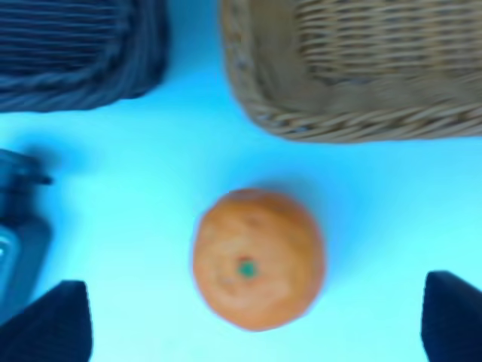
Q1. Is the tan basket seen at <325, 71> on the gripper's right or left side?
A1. Right

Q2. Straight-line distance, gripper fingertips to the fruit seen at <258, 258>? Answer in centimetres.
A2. 10.9 cm

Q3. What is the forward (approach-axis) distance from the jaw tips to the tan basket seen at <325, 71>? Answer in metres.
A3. 0.169 m

